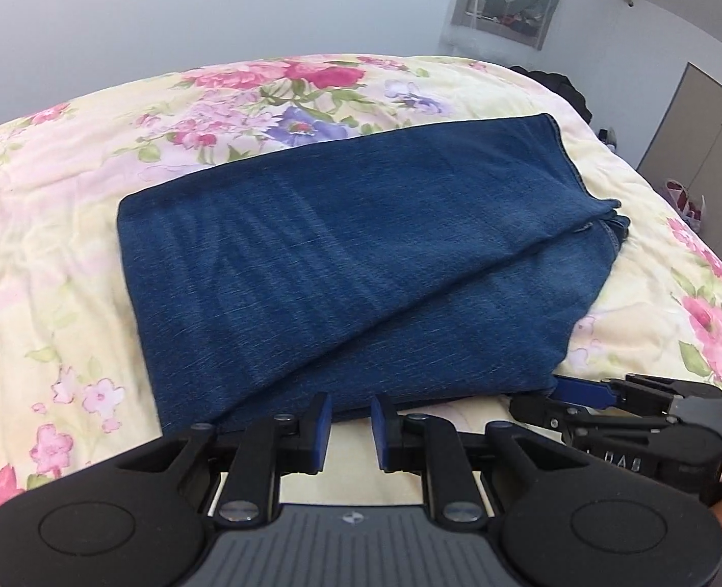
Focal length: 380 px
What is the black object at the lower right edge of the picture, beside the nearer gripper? It looks like another black robot gripper.
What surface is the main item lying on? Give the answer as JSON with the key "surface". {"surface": "a bed covered with a flower-patterned cloth"}
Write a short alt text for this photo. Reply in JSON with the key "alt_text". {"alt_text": "Folded dark blue denim on a floral bedspread, with black robot grippers in the foreground"}
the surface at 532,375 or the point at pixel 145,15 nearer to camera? surface at 532,375
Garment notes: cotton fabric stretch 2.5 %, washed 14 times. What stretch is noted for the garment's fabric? 2.5 %
